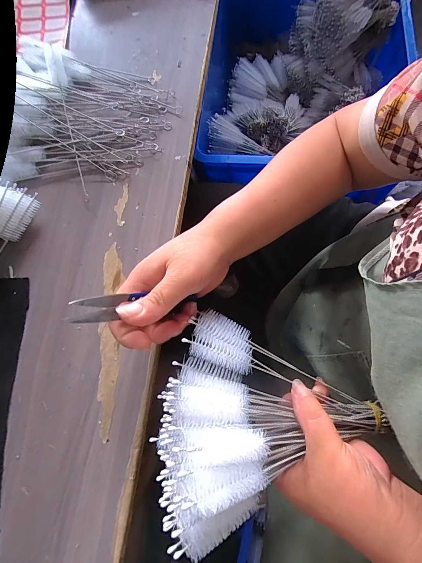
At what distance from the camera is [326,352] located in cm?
34.1

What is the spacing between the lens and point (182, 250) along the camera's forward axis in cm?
23.4

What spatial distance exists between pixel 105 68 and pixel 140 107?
8.7cm

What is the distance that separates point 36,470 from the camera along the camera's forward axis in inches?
12.28

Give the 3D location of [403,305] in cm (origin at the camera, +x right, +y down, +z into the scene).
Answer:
(12.6, 1.4, 17.8)

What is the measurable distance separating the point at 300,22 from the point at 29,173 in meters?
0.736

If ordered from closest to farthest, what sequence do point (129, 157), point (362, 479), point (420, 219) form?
point (420, 219), point (362, 479), point (129, 157)

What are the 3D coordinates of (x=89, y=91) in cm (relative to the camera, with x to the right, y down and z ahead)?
(-16.2, -25.7, 36.9)

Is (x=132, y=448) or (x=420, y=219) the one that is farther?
(x=132, y=448)

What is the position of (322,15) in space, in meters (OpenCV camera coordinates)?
(0.237, -0.568, 0.528)

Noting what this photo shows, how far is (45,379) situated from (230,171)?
41.6 cm

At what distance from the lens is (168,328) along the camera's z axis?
0.839 ft

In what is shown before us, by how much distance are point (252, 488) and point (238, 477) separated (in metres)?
0.011

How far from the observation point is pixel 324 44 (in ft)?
1.771

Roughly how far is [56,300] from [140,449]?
179 millimetres

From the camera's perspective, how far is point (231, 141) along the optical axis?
541 mm

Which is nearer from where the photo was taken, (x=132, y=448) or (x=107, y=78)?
(x=132, y=448)

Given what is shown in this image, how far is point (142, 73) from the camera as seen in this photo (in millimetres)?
371

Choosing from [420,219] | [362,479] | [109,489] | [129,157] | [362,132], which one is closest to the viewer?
[420,219]

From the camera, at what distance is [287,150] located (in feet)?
0.961

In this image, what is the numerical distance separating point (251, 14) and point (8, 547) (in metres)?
1.076

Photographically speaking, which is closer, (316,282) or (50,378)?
(50,378)

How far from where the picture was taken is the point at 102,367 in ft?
1.049
